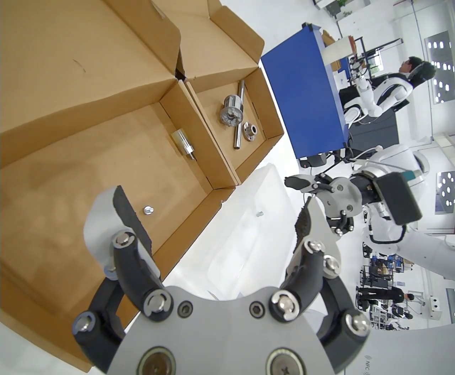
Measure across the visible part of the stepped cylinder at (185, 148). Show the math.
Physical span ≈ 5.7 cm
Edge pixels: (176, 131), (191, 158)
Span in pixels = √((191 - 176)² + (158 - 131)²) = 31 px
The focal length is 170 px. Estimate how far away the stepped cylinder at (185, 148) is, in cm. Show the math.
Distance = focal length · physical span / span in pixels = 170 · 5.7 / 31 = 31.3 cm
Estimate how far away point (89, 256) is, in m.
0.207
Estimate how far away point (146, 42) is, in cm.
24.4
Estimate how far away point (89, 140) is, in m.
0.223
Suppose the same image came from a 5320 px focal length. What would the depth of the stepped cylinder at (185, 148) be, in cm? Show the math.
Distance = focal length · physical span / span in pixels = 5320 · 5.7 / 31 = 978.2 cm
